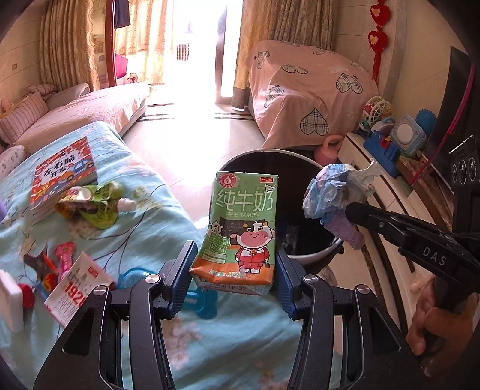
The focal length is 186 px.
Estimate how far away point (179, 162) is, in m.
1.16
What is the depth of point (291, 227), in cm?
33.3
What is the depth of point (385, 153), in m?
0.70
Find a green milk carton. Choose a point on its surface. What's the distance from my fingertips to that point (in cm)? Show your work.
Where the fingertips would meet: pixel (230, 245), depth ~ 13.1 cm
Green milk carton: pixel (241, 231), depth ~ 10.9 cm
Ahead = object depth - fingertip depth = 10.9 - 13.1 = -2.2 cm
Right of the fingertips ~ 0.7 cm
Down from the fingertips ~ -1.4 cm
Total distance = sqrt(ahead**2 + right**2 + down**2) = sqrt((-2.2)**2 + 0.7**2 + (-1.4)**2) = 2.7 cm
